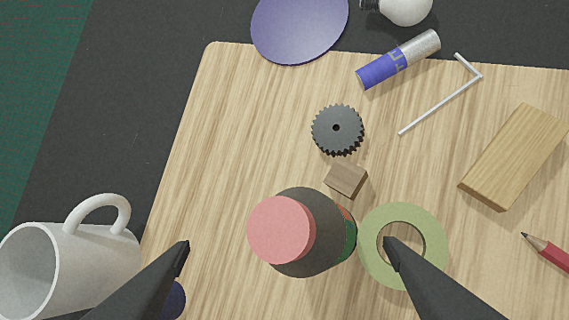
lens-to-block at (513, 157) distance (inches) ... 8
camera range to the mug at (78, 262) (inches) ... 9
Euclidean the mug at (78, 262)–the block at (513, 157) (inches) ... 12
the bottle at (297, 231) depth value (inches) ... 5
greater camera distance (the hex key at (447, 98), the spot at pixel (30, 219)) ... spot at pixel (30, 219)
the gear at (340, 138) to the battery at (398, 59) straight line (inches) ... 3
real distance the hex key at (447, 98) to the cube at (346, 178) (inches) ... 4
more distant of the spot at pixel (563, 260) / the spot at pixel (221, 254) ... spot at pixel (221, 254)
